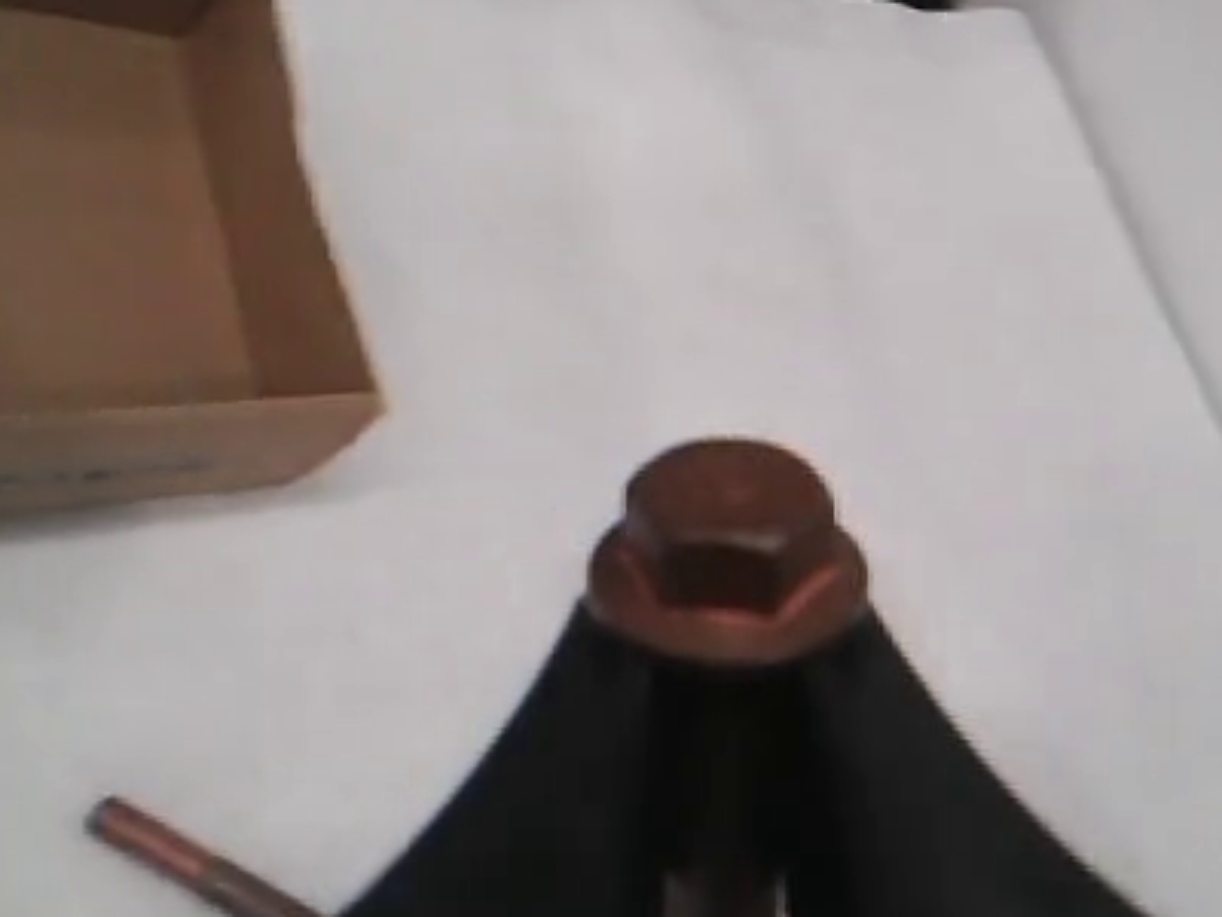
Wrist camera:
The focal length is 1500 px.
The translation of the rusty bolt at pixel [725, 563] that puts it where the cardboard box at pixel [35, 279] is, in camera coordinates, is 6.6 inches to the left, 0.9 inches up and 10.8 inches forward.
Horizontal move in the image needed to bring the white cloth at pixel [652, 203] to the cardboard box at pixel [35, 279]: left.
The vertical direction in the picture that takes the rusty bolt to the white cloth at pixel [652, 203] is up.
